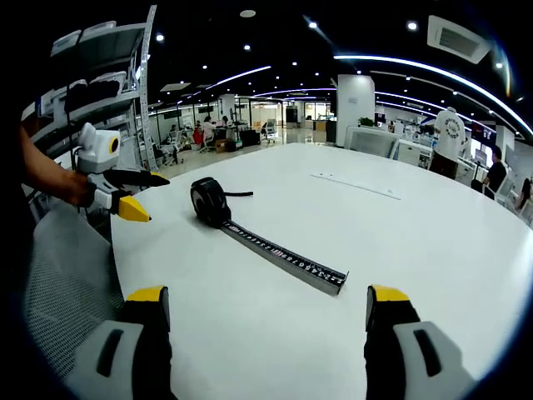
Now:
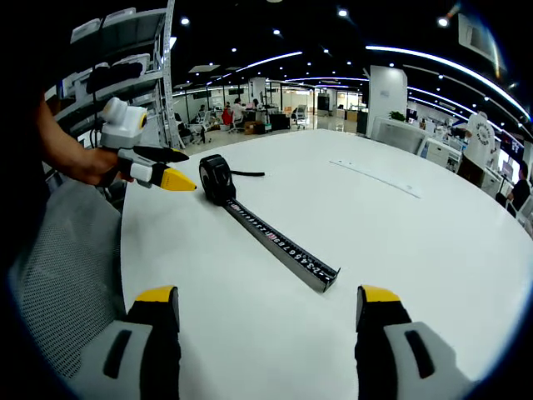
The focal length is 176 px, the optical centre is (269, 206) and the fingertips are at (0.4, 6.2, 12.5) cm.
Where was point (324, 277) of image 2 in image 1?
[336, 281]
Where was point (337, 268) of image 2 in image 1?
[346, 272]
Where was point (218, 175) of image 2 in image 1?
[214, 198]
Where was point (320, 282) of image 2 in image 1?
[333, 286]
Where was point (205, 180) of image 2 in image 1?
[198, 204]
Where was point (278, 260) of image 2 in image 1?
[288, 273]
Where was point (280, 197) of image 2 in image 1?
[273, 214]
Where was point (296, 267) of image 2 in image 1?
[307, 277]
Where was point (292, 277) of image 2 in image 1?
[303, 286]
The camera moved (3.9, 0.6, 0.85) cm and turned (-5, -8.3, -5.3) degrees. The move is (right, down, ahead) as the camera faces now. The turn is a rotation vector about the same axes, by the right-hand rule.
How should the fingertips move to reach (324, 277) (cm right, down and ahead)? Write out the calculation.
Match in image 1: (336, 281)
Lens distortion: too large to triangulate
Depth ≈ 17.3 cm
Right of the camera ≈ 5.9 cm
Down from the camera ≈ 7.7 cm
Offset = (right, down, depth) − fingertips = (5.9, 7.7, 17.3) − (0.4, 6.2, 12.5) = (5.5, 1.5, 4.8) cm
Would closing now pinch that exact spot? no
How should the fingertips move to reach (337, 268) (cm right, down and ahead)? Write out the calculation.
Match in image 1: (346, 272)
Lens distortion: significant, but it mostly cancels in the depth
With the camera's turn undone = (346, 272) rotated by (5, 8.3, 5.3) degrees = (369, 267)
Disparity in x = 369 − 337 = 32 px
Pixels from centre = 369 − 269 = 100 px
Depth = (focal length × move right − pixels from centre × move ahead) ÷ disparity = (176 × 3.9 − 100 × 0.85) ÷ 32 = (686.4 − 85) ÷ 32 = 601.4 ÷ 32 = 18.8 cm
Right of the camera ≈ 8.0 cm
Down from the camera ≈ 7.4 cm
Offset = (right, down, depth) − fingertips = (8.0, 7.4, 18.8) − (0.4, 6.2, 12.5) = (7.6, 1.2, 6.3) cm
Would closing now pinch that exact spot? no
